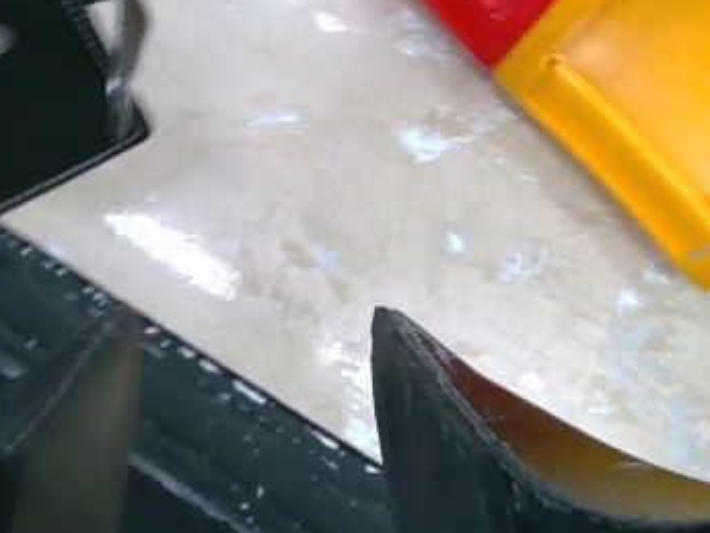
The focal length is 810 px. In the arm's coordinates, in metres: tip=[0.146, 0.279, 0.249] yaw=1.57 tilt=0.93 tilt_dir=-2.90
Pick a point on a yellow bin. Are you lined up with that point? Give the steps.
Yellow bin: pixel (688, 64)
Spot straight below the gripper: (412, 277)
Error right in the image ≈ 0.115 m
Error up in the image ≈ 0.089 m
Image right, in the arm's axes = (cos(yaw), sin(yaw)) = (cos(1.57), sin(1.57)) = (0.001, 1.000)
Image up, in the arm's axes = (-sin(yaw), cos(yaw)) = (-1.000, 0.001)
Move = error right × image right + error up × image up = 0.115 × (0.001, 1.000) + 0.089 × (-1.000, 0.001) = (-0.089, 0.115) m
Target = tip + move = (0.146, 0.279) + (-0.089, 0.115) = (0.057, 0.394) m
Distance to move = √((-0.089)² + 0.115²) = 0.145 m
Lined up (within 0.02 m)? 0.145 ≥ 0.02, so no
